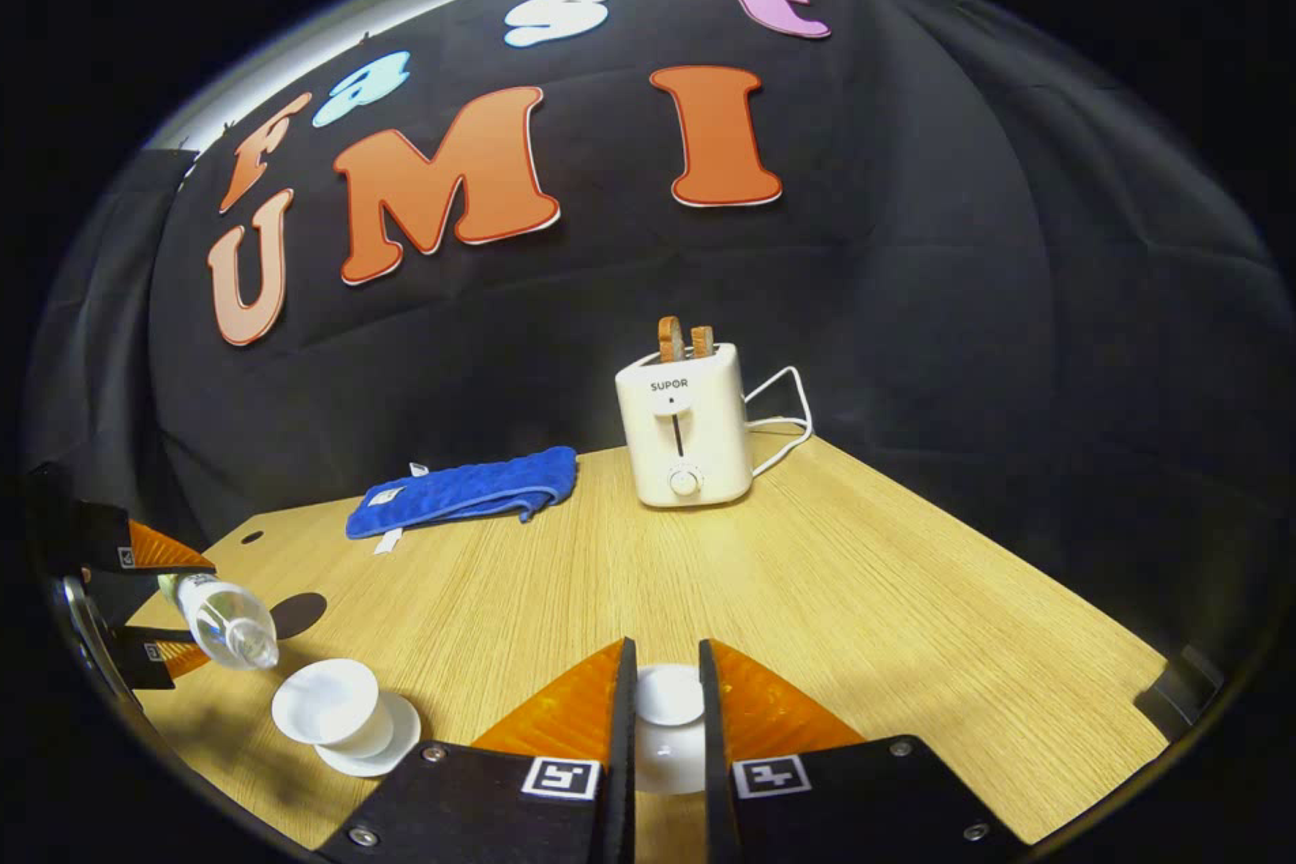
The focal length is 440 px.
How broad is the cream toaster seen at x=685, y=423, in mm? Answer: approx. 120 mm
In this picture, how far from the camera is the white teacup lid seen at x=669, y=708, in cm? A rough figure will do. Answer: approx. 11 cm
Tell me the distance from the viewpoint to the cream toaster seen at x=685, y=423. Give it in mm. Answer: approx. 413 mm
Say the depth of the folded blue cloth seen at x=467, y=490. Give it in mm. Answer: approx. 539 mm
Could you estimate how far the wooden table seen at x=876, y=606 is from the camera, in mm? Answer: approx. 241 mm
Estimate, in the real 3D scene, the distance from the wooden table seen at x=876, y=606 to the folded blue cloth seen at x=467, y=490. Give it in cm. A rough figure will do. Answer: approx. 50 cm
